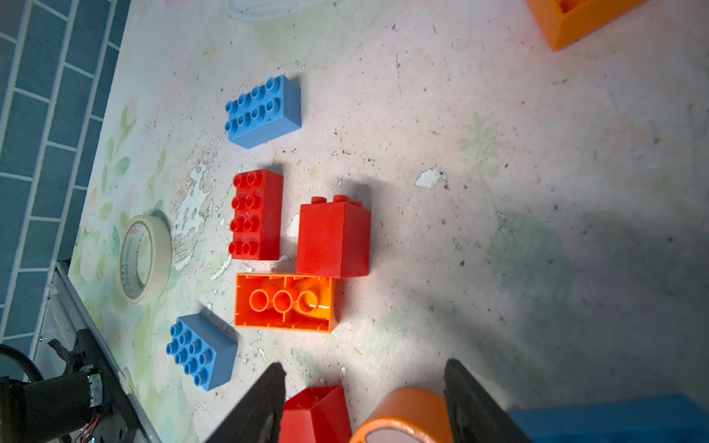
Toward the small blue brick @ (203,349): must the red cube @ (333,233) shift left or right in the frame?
left
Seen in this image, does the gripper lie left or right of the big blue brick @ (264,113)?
right
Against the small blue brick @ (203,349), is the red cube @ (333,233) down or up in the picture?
up
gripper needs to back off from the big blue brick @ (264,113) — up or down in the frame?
down
